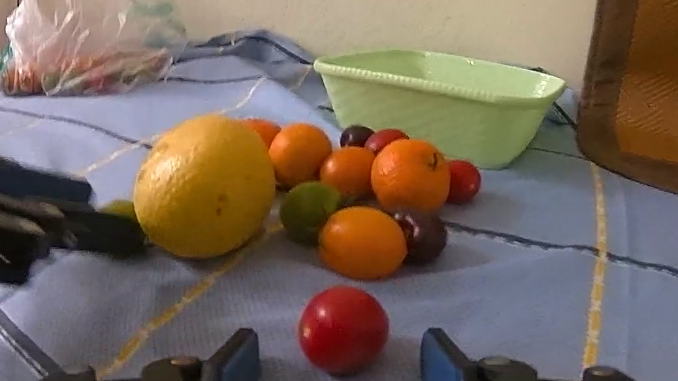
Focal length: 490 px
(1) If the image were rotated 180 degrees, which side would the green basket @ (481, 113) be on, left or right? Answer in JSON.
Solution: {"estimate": "left"}
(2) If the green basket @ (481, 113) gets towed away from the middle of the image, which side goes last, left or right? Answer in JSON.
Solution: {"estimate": "left"}
